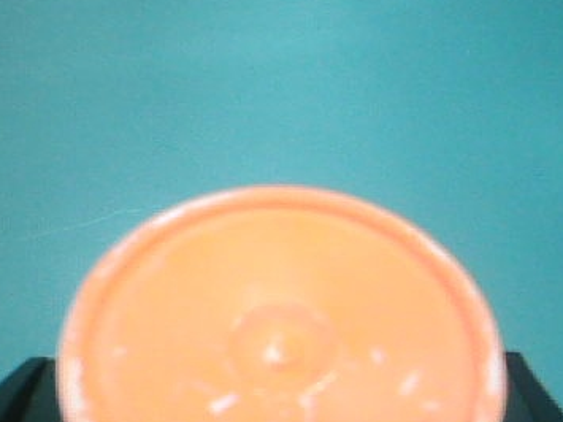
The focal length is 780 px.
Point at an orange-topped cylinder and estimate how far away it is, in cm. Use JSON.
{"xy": [281, 364], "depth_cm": 10.0}
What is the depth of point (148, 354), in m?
0.10
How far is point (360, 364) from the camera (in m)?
0.10
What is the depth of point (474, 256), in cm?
146.5
